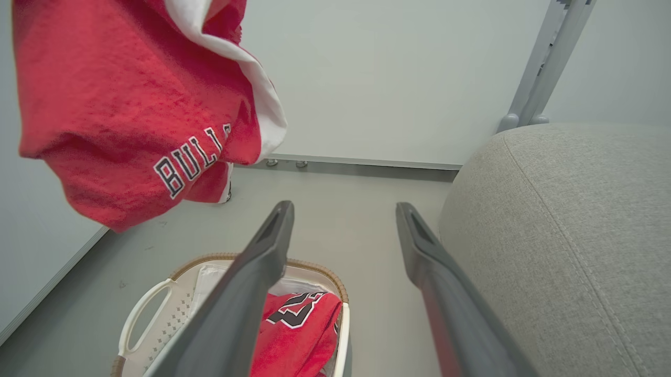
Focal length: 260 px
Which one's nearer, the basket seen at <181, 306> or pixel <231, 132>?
pixel <231, 132>

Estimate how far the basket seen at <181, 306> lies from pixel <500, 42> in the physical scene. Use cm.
78.2 cm

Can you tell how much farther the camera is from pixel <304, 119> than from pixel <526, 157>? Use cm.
38.5 cm

